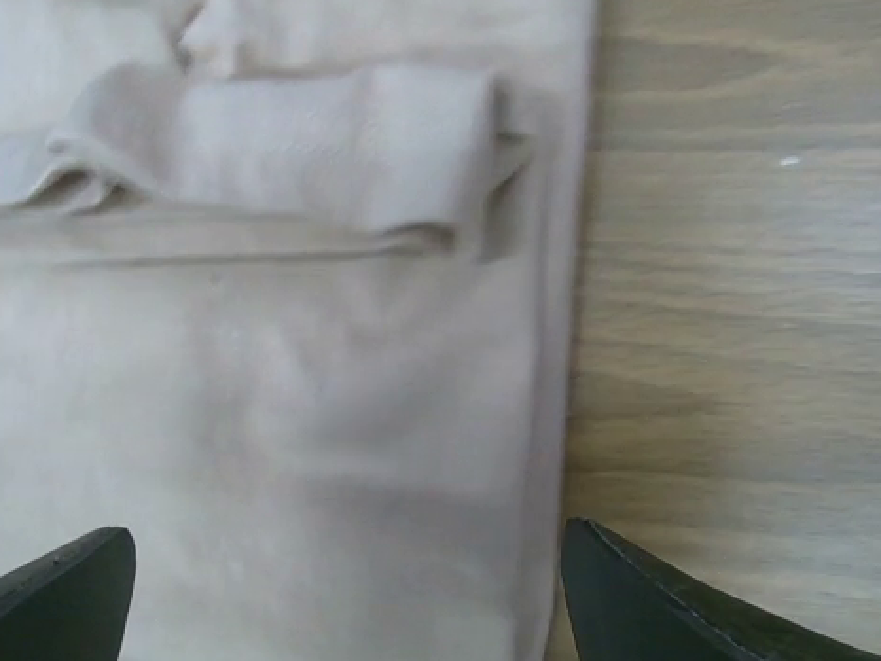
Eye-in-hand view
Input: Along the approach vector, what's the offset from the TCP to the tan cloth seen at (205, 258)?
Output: Around 8.7 cm
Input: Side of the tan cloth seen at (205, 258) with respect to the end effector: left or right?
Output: Left
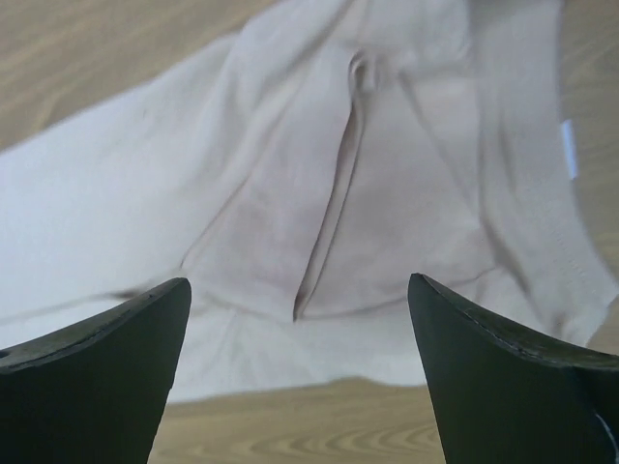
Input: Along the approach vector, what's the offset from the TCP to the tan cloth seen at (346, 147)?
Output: Around 9.9 cm
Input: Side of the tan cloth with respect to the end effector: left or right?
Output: Right
